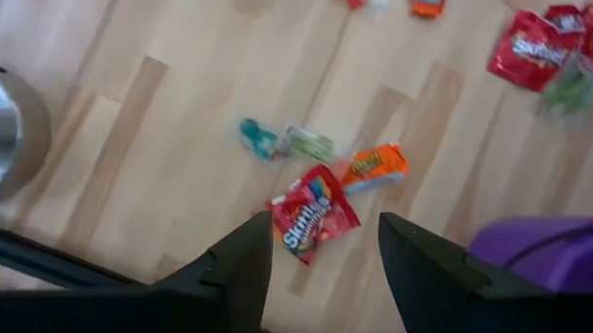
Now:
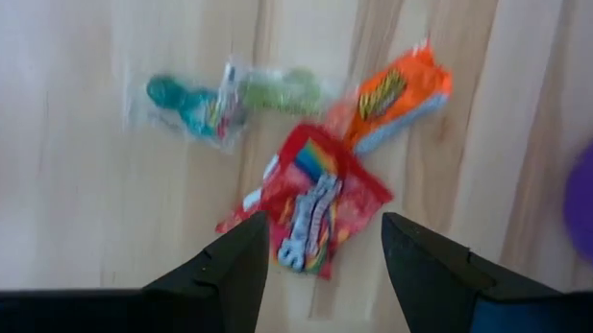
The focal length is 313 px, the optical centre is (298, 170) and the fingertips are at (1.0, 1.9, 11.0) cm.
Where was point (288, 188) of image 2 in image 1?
[301, 199]
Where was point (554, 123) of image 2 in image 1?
[468, 207]
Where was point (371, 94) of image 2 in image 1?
[361, 160]
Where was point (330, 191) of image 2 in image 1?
[323, 208]
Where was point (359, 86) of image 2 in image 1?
[356, 154]
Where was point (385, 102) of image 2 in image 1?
[368, 167]
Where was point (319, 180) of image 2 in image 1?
[319, 200]
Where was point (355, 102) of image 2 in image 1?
[351, 162]
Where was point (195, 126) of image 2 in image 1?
[259, 150]
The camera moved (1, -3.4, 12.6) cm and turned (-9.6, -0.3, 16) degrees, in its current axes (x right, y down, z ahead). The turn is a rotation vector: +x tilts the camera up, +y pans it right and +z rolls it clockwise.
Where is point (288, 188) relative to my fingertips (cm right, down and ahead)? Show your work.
In image 1: (301, 199)
Lens distortion: small
Without the rotation = (301, 199) rotated by (9.6, 0.3, -16) degrees = (303, 145)
Disparity in y = 145 − 188 = -43 px
Pixels from centre = 145 − 170 = -25 px
Depth = (focal length × move down − pixels from centre × move ahead) / disparity = (313 × (-3.4) − (-25) × 12.6) / (-43) = (-1064.2 − (-315)) / (-43) = -749.2 / (-43) = 17.4 cm
Right of the camera = (x − centre x) × depth / focal length = (288 − 298) × 17.4 / 313 = -0.6 cm
Down from the camera = (y − centre y) × depth / focal length = (188 − 170) × 17.4 / 313 = 1.0 cm
From the fingertips = (right, down, depth) − fingertips = (-0.6, 1.0, 17.4) − (1.0, 1.9, 11.0) = (-1.6, -0.9, 6.4) cm
Between the fingers? no
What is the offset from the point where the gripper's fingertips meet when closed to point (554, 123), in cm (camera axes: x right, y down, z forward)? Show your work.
In image 1: (468, 207)
Lens distortion: small
Without the rotation = (468, 207) rotated by (9.6, 0.3, -16) degrees = (468, 106)
Disparity in x = 468 − 554 = -86 px
Pixels from centre = 468 − 298 = 170 px
Depth = (focal length × move right − pixels from centre × move ahead) / disparity = (313 × 1 − 170 × 12.6) / (-86) = (313 − 2142) / (-86) = -1829 / (-86) = 21.3 cm
Right of the camera ≈ 17.7 cm
Down from the camera ≈ -3.3 cm
From the fingertips = (right, down, depth) − fingertips = (17.7, -3.3, 21.3) − (1.0, 1.9, 11.0) = (16.7, -5.2, 10.3) cm
Between the fingers? no
